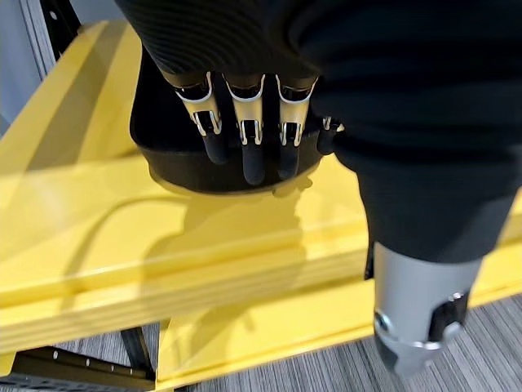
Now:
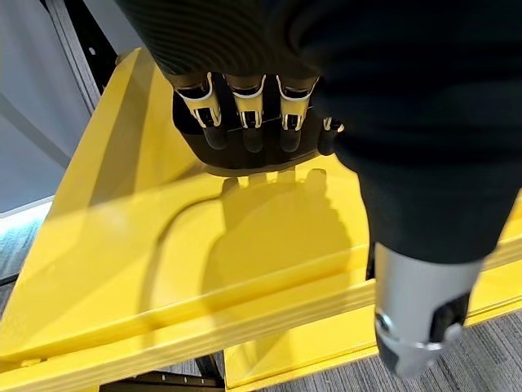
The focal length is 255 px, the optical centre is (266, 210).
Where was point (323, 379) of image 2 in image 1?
[258, 376]
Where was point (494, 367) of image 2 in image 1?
hidden
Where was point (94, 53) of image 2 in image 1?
[55, 18]
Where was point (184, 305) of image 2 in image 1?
[115, 272]
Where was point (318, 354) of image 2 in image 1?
[254, 349]
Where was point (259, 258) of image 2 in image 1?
[197, 235]
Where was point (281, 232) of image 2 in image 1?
[221, 214]
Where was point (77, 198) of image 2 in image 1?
[13, 160]
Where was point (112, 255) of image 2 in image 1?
[45, 220]
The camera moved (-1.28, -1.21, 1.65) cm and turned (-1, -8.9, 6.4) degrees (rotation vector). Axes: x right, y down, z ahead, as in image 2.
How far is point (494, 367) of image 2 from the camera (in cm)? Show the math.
In image 1: hidden, so can't triangulate
Depth by eye ≈ 57.3 cm
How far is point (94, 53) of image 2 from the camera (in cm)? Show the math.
In image 1: (55, 18)
Lens distortion: small
Without the rotation = (55, 18) rotated by (1, 8.9, -6.4) degrees = (95, 53)
Disparity in x = 95 − 94 = 1 px, too small to triangulate
Depth by eye ≈ 38.0 cm
